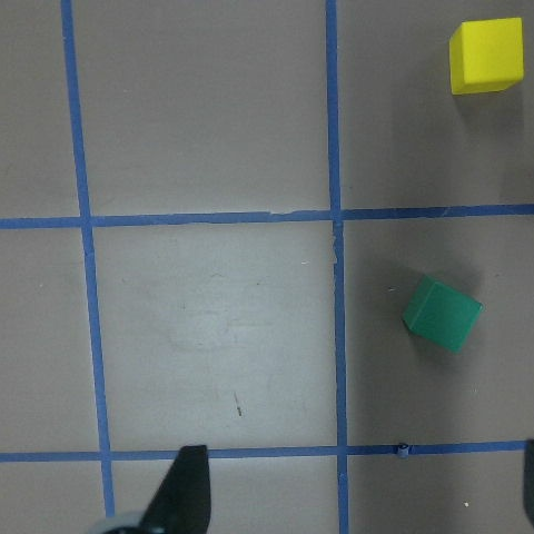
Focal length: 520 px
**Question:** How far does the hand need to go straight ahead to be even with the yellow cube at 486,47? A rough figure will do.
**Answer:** approx. 11 in

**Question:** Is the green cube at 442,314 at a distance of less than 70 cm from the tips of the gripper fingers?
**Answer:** yes

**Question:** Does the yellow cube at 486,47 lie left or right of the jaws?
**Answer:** right

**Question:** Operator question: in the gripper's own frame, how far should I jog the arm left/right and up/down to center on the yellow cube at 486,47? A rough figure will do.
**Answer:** 5 in to the right and 8 in up

